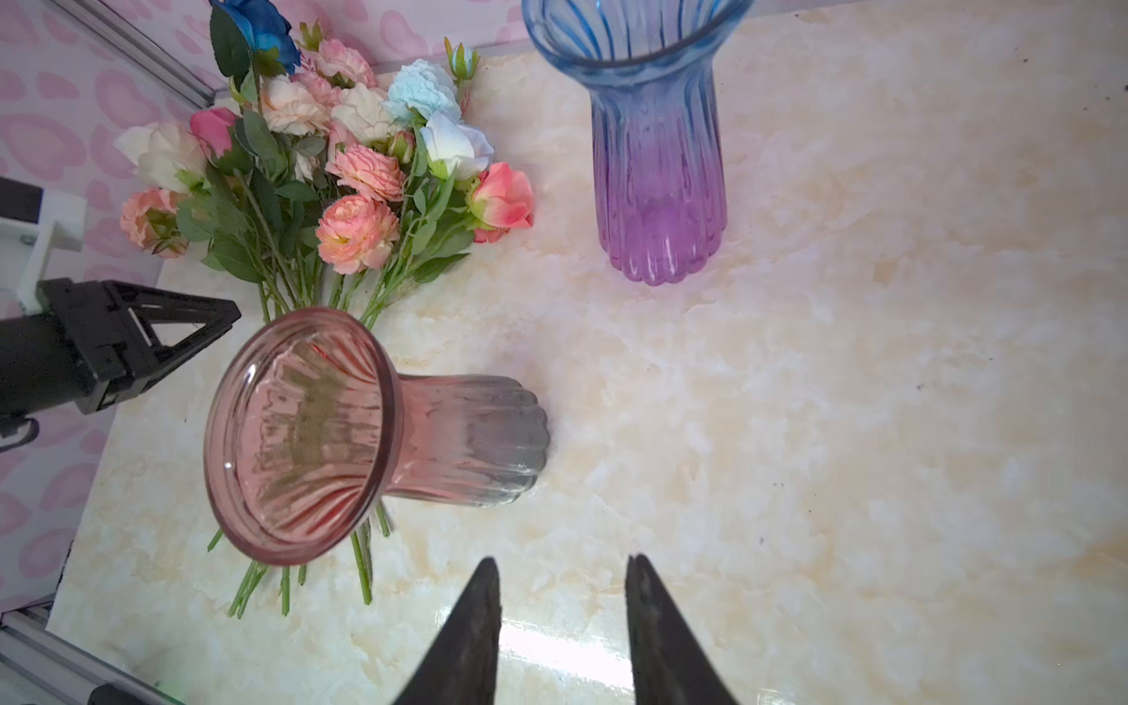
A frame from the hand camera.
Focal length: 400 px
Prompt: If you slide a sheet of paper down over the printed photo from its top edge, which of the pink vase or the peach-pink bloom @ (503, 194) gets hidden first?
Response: the peach-pink bloom

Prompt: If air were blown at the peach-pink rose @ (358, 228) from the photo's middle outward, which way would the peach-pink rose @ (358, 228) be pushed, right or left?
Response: left

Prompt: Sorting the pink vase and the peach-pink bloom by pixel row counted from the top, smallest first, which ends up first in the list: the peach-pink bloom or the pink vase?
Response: the peach-pink bloom

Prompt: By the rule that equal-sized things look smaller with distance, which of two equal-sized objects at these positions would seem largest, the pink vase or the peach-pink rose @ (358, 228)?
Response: the pink vase

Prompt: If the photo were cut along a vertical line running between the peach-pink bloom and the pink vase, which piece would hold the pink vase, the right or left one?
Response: left

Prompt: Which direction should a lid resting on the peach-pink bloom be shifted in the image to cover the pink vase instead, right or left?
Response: left

